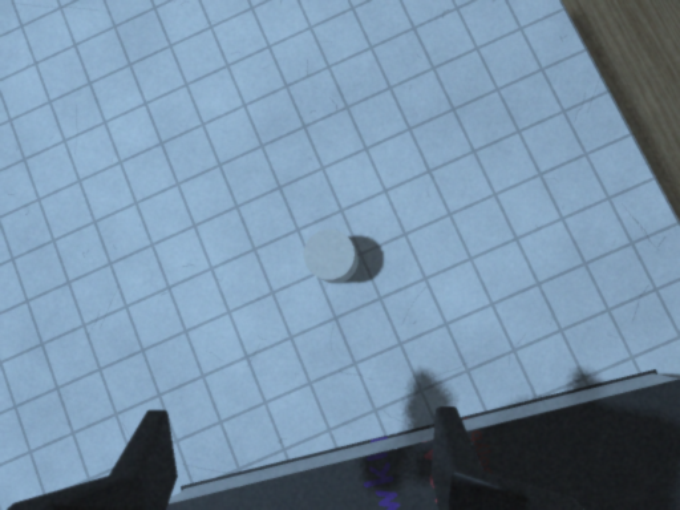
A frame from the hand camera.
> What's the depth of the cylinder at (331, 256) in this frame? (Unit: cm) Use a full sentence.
The range from the camera to the cylinder at (331, 256) is 27cm.
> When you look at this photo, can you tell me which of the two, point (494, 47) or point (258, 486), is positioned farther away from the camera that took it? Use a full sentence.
Between point (494, 47) and point (258, 486), the more distant from the lens is point (494, 47).
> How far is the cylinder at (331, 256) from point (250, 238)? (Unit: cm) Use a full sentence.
A string stretched from the cylinder at (331, 256) to point (250, 238) would measure 5cm.
